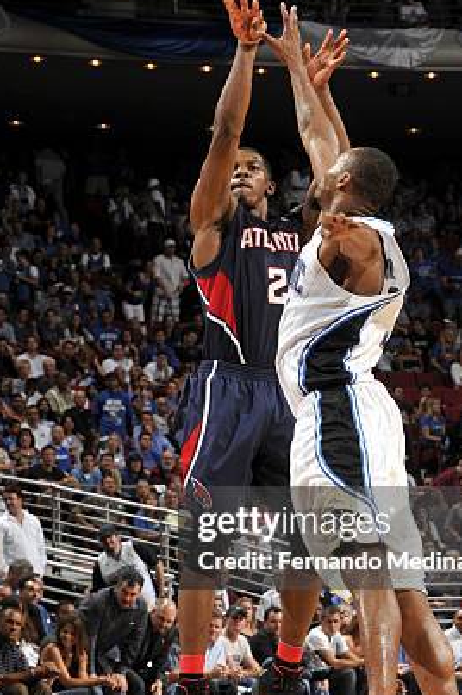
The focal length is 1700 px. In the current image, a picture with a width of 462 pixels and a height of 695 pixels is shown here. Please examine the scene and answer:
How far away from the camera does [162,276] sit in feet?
71.1

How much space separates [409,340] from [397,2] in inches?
190

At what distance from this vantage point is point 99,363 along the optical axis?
745 inches

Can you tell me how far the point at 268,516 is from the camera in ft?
22.7

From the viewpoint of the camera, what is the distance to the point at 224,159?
19.4 feet

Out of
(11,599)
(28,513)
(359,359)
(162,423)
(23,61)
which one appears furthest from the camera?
(23,61)

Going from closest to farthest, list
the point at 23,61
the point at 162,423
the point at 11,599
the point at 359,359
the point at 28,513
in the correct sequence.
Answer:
the point at 359,359 → the point at 11,599 → the point at 28,513 → the point at 162,423 → the point at 23,61

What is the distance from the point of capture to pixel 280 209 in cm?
2392

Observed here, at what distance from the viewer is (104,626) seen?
12.5m

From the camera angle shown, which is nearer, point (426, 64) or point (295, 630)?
point (295, 630)

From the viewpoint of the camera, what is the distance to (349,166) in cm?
552

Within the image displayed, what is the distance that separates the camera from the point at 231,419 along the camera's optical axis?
6.17 m

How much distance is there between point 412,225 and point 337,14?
12.6 feet

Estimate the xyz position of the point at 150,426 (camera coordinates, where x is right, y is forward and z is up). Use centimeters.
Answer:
(-79, 1682, -78)

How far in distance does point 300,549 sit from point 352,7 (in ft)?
57.9

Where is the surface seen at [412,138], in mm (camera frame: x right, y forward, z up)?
(2948, 27610, 3381)

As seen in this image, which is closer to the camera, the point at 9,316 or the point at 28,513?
the point at 28,513

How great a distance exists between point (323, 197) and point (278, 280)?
2.16 ft

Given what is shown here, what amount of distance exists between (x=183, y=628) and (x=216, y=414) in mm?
789

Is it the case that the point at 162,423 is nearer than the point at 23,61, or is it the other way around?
the point at 162,423

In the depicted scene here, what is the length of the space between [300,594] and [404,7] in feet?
59.2

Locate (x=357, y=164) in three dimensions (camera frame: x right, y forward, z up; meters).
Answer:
(0.41, 5.51, 0.59)

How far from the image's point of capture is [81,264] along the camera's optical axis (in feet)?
71.8
